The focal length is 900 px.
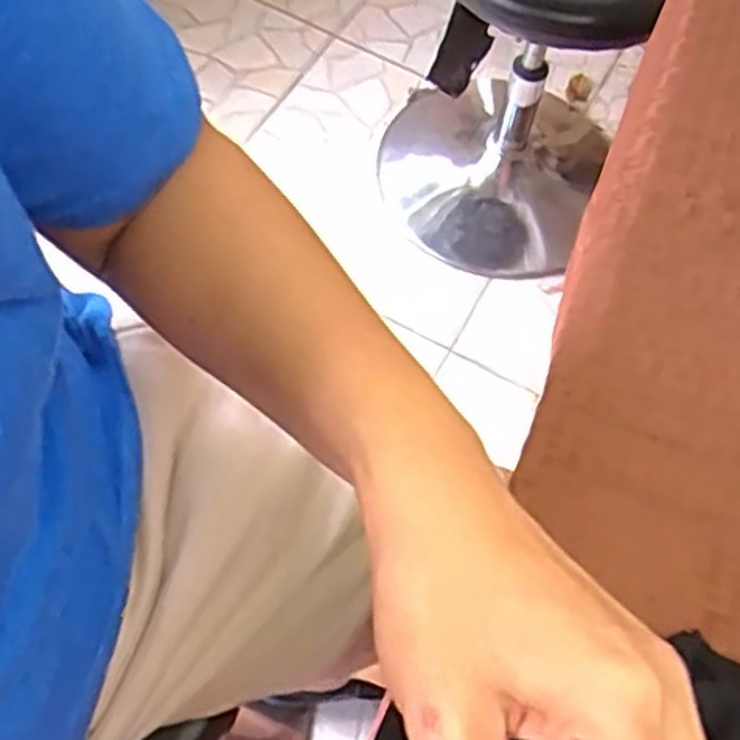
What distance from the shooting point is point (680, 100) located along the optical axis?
0.55 m

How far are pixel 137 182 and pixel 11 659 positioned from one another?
0.20 m

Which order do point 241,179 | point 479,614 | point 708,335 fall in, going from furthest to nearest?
1. point 708,335
2. point 241,179
3. point 479,614

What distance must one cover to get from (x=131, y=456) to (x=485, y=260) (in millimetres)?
882

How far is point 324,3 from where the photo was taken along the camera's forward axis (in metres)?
1.50

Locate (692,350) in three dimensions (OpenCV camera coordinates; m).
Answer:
(0.173, -0.011, 0.473)

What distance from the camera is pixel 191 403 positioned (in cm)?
49.3

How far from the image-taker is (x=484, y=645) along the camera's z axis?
242 millimetres

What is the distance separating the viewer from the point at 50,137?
0.32 meters

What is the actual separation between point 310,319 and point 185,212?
8.7 centimetres

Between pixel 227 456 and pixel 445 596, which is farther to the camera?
pixel 227 456

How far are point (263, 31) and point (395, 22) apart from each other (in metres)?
0.22

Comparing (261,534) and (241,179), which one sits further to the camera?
(261,534)

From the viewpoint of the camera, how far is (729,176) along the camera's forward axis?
0.52 m

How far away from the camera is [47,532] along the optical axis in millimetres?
394

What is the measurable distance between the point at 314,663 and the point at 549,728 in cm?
34.5

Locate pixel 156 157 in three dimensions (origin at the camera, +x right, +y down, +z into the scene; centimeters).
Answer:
(-8.3, -8.3, 35.4)

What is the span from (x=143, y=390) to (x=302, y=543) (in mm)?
123

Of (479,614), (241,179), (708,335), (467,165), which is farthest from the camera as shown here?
(467,165)

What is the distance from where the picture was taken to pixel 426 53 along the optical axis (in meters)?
1.42

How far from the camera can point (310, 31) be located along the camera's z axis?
4.778 feet

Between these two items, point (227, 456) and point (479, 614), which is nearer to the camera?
point (479, 614)

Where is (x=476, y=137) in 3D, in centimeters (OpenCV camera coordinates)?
(15.9, -34.8, 131.7)
